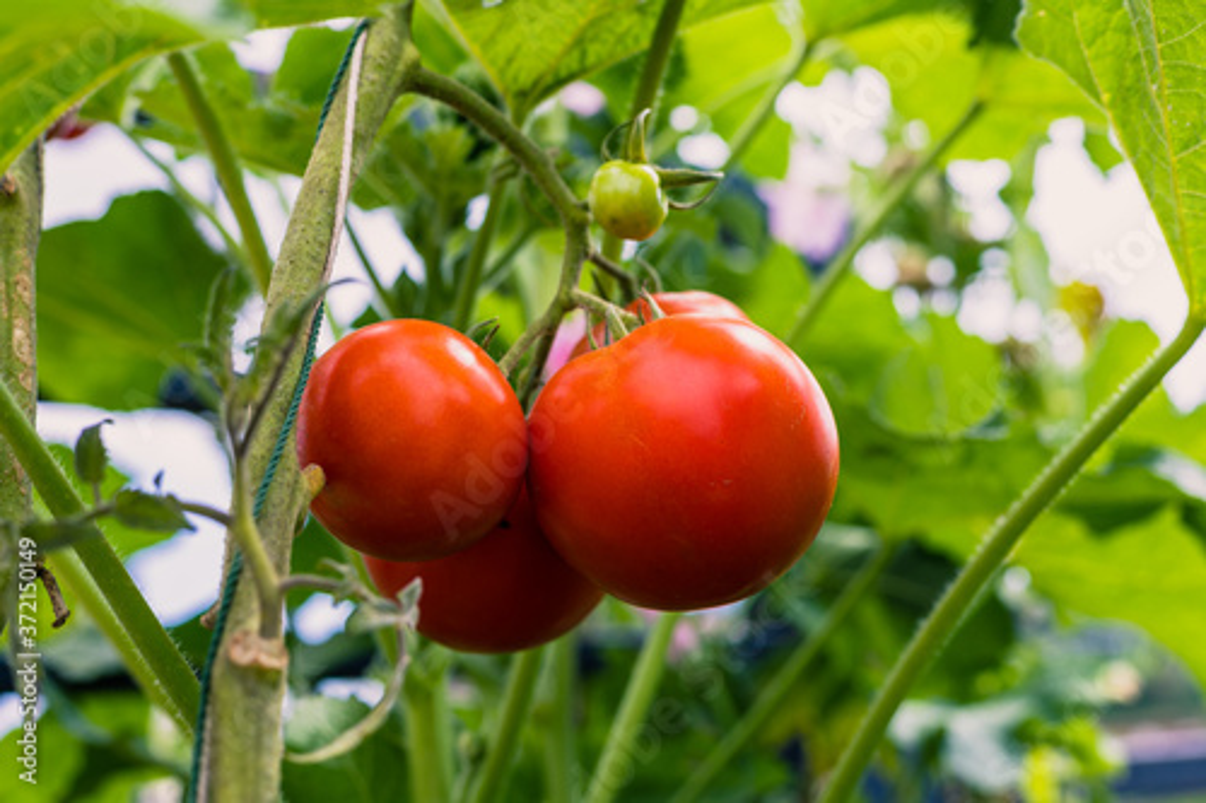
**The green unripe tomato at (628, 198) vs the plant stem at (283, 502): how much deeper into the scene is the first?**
72mm.

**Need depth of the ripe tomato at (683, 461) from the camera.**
414mm.

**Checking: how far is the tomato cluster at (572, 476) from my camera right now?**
424mm.

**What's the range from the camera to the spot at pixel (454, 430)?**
418mm.

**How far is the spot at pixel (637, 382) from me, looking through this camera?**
418mm.

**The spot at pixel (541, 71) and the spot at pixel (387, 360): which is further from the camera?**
The spot at pixel (541, 71).

